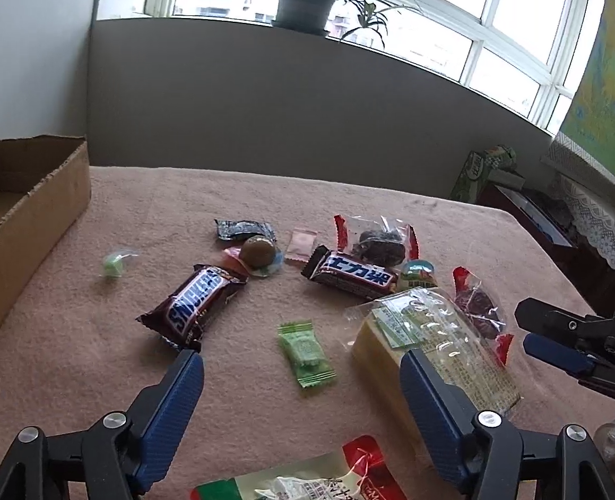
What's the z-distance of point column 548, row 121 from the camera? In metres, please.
I'd estimate 1.669 metres.

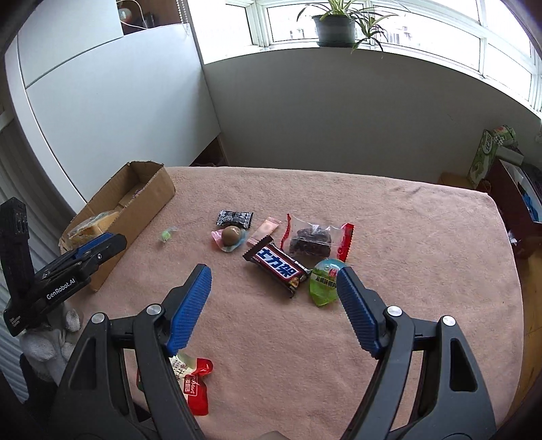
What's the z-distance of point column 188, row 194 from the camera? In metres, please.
I'd estimate 0.364 metres.

